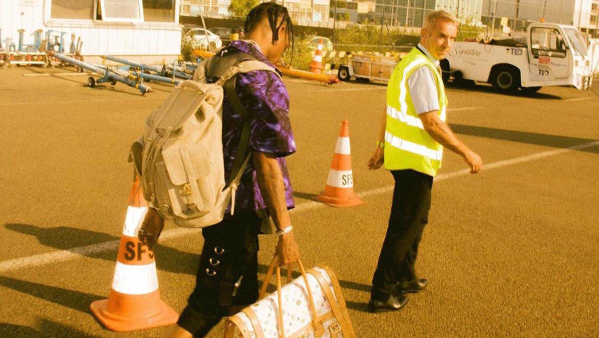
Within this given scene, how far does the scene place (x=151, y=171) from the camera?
9.77ft

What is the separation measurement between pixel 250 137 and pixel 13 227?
3.75 metres

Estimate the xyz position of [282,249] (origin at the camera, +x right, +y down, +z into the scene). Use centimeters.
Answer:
(-7, 33, 321)

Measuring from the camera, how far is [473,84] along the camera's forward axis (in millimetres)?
23672

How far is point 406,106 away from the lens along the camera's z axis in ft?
15.8

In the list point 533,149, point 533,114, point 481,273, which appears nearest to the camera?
point 481,273

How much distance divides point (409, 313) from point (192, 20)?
135 feet

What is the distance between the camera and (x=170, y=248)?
592 cm

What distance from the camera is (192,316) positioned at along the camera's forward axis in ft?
11.2

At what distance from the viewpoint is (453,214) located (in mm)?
7484

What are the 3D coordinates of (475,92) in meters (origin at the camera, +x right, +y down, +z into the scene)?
(4.87, -2.11, 21.89)

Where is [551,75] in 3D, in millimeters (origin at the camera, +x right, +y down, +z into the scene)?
(6715, -2496, 21094)

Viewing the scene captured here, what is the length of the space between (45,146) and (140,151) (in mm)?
6812

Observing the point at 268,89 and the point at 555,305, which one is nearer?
the point at 268,89

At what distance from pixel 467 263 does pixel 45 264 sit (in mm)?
3066

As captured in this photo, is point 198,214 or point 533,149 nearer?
point 198,214

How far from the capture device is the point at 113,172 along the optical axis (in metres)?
8.41

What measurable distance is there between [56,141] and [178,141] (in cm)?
744

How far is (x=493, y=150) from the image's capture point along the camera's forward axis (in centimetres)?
1157

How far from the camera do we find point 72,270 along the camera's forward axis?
5.29 meters

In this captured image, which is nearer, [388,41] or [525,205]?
[525,205]

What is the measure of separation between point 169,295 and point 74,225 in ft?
5.69

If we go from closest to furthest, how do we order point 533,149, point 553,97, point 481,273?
point 481,273, point 533,149, point 553,97
